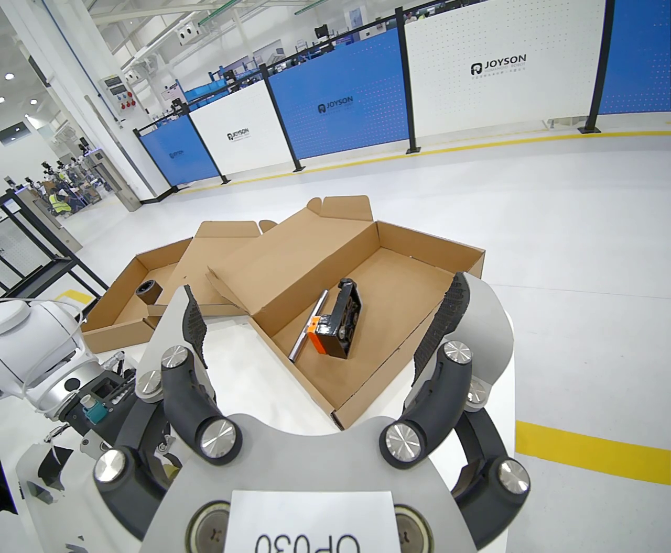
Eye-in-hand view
Under 2 meters from the camera, the spot at pixel <568, 388>? Yes or no?
=> yes
Which has the larger depth value, the spot at pixel <114, 37> or the spot at pixel <526, 274>?
=> The more distant is the spot at pixel <114, 37>.
How much distance lies between the spot at pixel <469, 220> and the spot at pixel <256, 92>, point to point? Round it.
=> Approximately 2.6 meters.
Looking at this photo, is the spot at pixel <469, 220> or the spot at pixel <556, 395> farther from where the picture was taken?
=> The spot at pixel <469, 220> is more distant.
what is distance of the spot at pixel <103, 205> to the camera
Round it.
=> 5.0 meters or so.
Next, the distance between the spot at pixel <568, 388> and the spot at pixel <114, 37>. Round it.
=> I get 8.1 meters.
How far off is the spot at pixel <256, 92> from whoever took this picture? Round it.
=> The spot at pixel <256, 92> sits about 2.7 meters away.
